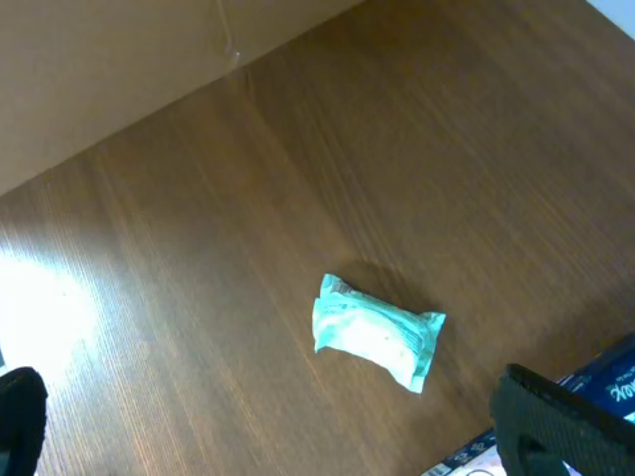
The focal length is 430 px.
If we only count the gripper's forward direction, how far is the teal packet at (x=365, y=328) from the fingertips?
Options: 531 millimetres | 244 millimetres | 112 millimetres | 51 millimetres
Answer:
244 millimetres
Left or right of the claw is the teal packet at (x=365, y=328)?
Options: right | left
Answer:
right
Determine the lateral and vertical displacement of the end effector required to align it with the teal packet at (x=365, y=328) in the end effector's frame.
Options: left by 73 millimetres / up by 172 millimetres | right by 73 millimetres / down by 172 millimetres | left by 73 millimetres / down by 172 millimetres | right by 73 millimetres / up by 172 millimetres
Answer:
right by 73 millimetres / down by 172 millimetres
